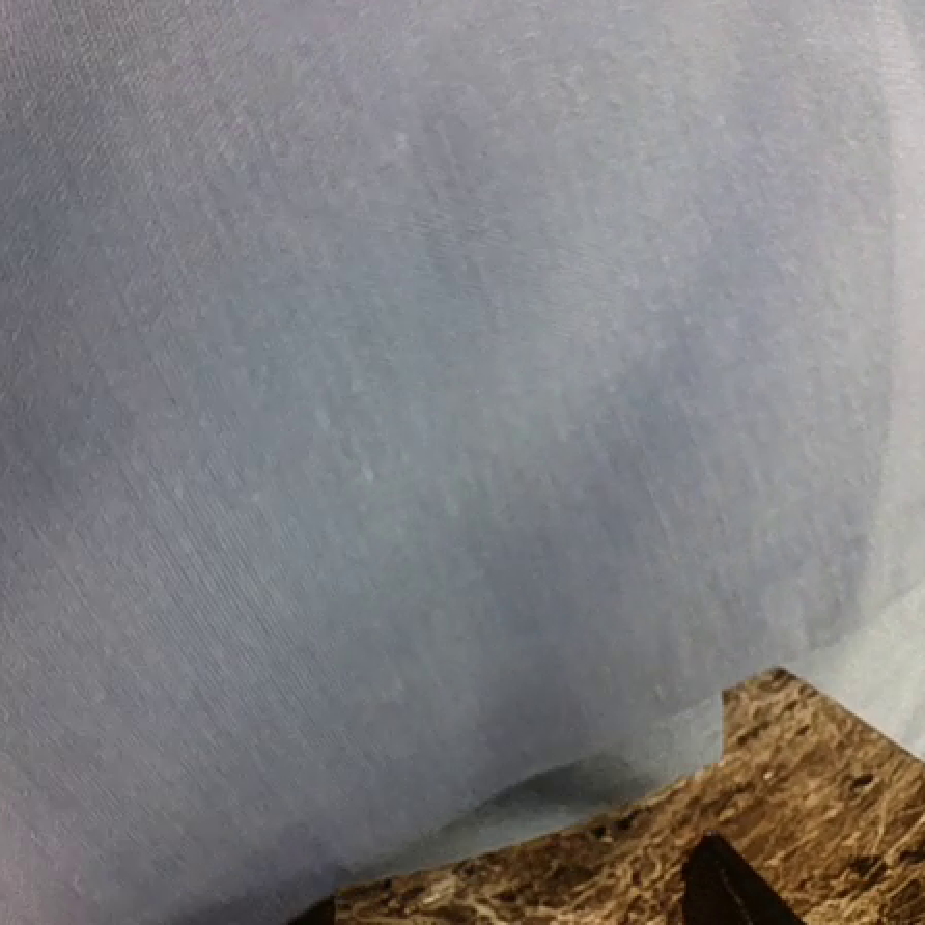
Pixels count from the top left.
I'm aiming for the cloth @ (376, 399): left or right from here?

left

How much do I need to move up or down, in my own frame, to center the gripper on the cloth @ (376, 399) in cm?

6.7 cm up

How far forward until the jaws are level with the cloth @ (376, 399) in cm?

0.7 cm

